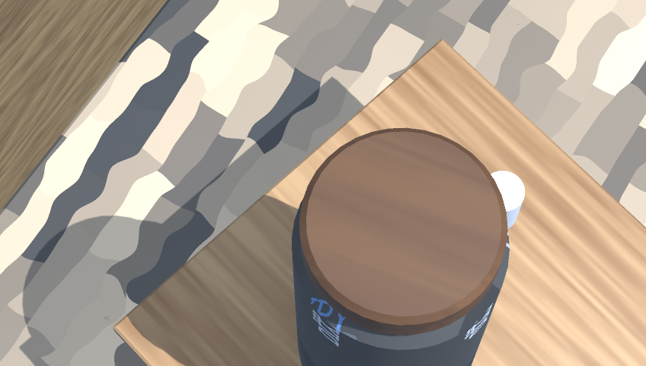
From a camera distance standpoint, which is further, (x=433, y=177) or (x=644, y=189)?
(x=644, y=189)

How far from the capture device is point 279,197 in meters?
0.582

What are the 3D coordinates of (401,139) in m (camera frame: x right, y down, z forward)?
(0.023, -0.013, 0.441)

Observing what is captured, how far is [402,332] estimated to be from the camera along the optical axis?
431 mm

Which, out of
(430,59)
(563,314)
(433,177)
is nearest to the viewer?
(433,177)

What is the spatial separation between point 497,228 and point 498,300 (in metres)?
0.141

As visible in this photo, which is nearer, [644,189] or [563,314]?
[563,314]

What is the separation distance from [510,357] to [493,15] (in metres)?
0.227

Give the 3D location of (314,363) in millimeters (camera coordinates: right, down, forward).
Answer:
(-3, 61, 510)

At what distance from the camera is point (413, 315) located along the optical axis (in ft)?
1.385

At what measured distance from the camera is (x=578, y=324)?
56.4 centimetres

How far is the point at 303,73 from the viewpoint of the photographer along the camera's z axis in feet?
2.367

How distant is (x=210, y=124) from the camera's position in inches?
28.04

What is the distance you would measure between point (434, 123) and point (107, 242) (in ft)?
0.595

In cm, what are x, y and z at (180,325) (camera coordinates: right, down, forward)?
(-5.4, 5.4, 56.4)

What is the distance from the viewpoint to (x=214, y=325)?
1.851 ft

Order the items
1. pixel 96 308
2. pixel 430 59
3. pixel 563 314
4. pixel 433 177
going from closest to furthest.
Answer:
pixel 433 177, pixel 563 314, pixel 430 59, pixel 96 308

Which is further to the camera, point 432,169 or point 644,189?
point 644,189

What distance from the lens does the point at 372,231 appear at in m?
0.431

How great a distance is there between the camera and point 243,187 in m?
0.701

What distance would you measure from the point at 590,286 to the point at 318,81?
0.203m

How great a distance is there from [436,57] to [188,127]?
0.512 ft

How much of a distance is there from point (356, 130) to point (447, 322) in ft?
0.569
